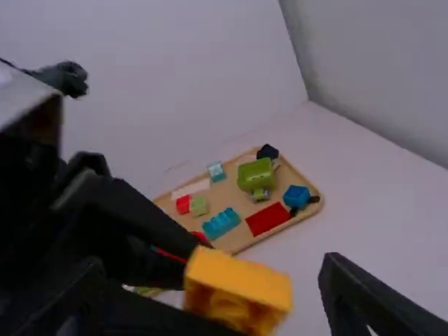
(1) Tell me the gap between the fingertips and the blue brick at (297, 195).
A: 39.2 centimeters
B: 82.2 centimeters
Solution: A
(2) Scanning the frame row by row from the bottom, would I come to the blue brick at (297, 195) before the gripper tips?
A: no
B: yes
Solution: A
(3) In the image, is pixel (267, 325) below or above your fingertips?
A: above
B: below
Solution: B
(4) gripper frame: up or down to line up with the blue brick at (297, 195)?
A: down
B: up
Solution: A
